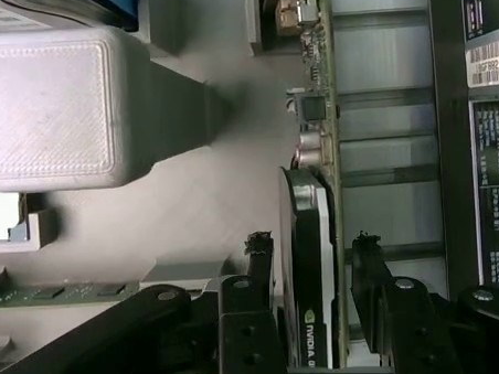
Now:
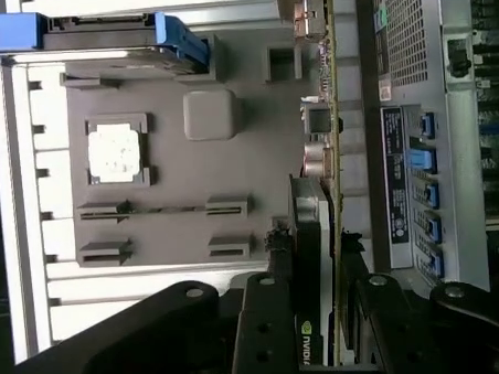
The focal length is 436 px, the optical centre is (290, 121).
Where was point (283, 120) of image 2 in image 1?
[287, 125]
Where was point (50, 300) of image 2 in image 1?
out of view
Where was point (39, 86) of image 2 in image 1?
out of view
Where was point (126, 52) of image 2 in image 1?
out of view
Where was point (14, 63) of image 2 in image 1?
out of view
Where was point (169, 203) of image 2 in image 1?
[82, 274]
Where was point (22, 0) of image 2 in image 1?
out of view
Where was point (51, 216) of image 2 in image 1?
out of view
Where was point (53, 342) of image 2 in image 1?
out of view
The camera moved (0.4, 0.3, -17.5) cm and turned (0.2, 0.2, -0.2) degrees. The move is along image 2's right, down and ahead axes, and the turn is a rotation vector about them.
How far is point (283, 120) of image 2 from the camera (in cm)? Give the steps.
In image 1: (287, 125)
Lens distortion: small
With the camera's turn undone = (287, 125) rotated by (-0.2, -0.2, 0.2) degrees = (285, 127)
Parallax in y = 127 - 120 = 7 px, too small to triangulate
Depth by eye: about 39.1 cm
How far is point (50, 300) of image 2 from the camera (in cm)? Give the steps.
In image 1: out of view, so can't triangulate
Depth by eye: about 40.1 cm
